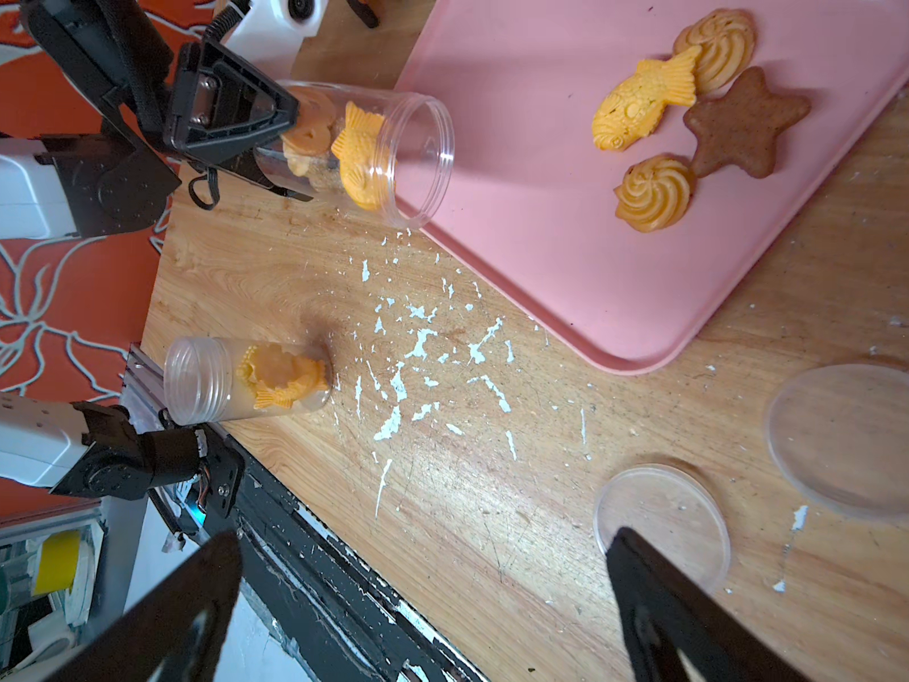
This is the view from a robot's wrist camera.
### Would moving the gripper leftward in the image take it from the smaller lid near column 661, row 520 toward the cookies?
yes

### Starting at the smaller lid near column 661, row 520 in the picture, which horizontal direction leads away from the cookies, left or right?
right

### Sweeping right in the camera image, does the gripper travel toward or away from the larger lid near column 871, row 440?
toward

### If only the left half of the picture were kept, would the larger lid near column 871, row 440 be cropped out?
yes

